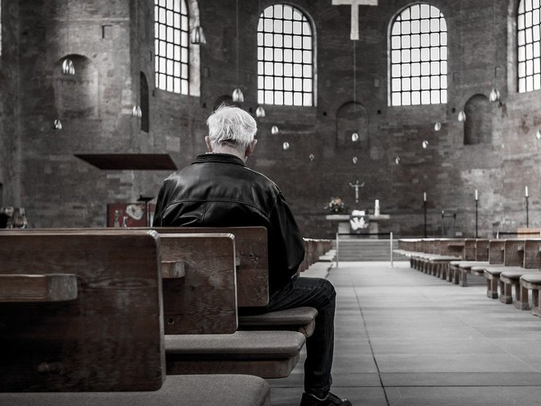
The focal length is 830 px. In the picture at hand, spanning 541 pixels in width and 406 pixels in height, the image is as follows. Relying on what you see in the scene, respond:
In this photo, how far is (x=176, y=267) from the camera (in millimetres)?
2107

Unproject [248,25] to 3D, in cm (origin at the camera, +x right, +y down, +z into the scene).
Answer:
(-67, -546, 2590)

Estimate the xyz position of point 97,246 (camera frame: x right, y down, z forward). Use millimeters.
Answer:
(-278, 71, 1380)

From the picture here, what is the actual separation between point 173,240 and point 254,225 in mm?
774

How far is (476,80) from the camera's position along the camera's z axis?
80.7ft

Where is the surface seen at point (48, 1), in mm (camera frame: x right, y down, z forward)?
(-5093, -4662, 19882)

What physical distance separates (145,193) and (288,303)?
59.2ft

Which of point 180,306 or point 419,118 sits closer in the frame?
point 180,306

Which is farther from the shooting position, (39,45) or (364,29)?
(364,29)

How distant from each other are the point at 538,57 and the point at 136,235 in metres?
23.2

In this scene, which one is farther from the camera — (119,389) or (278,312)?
(278,312)

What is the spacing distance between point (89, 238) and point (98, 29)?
19422 mm

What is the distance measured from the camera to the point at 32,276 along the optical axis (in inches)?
47.3

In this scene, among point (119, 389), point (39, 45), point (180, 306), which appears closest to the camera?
point (119, 389)

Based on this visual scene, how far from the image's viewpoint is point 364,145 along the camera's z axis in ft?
86.0

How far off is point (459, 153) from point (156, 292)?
2430cm

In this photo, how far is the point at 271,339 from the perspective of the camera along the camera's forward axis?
2.62 m

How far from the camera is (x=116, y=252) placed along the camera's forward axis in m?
1.38

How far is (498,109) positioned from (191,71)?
894 cm

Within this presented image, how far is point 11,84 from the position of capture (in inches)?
759

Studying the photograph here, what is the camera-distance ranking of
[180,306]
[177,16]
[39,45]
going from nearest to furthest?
[180,306], [39,45], [177,16]

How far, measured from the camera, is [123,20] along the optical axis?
65.4 ft

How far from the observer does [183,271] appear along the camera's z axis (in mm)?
2186
